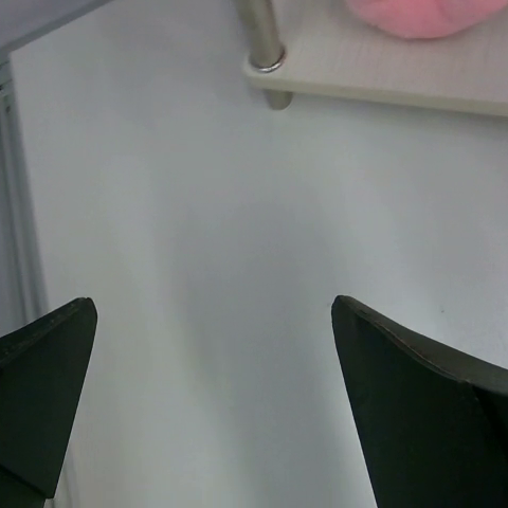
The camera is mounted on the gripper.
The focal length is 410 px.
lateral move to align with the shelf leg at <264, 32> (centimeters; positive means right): +3.6
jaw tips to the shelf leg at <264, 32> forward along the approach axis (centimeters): 23.1
